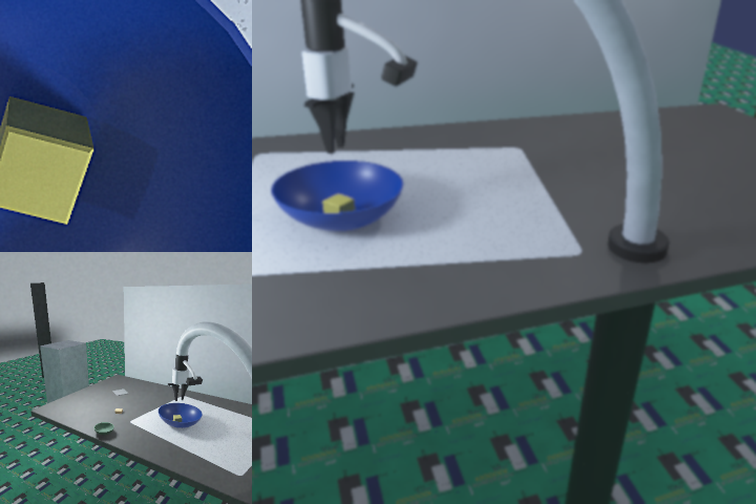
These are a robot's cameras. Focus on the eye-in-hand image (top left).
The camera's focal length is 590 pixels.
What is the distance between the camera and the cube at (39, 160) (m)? 0.213 metres or so.
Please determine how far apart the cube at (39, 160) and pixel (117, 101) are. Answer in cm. Somewhere around 4.6 centimetres.
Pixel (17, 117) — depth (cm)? That's 21.7 centimetres.
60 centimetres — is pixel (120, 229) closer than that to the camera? Yes.
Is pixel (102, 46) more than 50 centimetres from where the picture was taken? No.
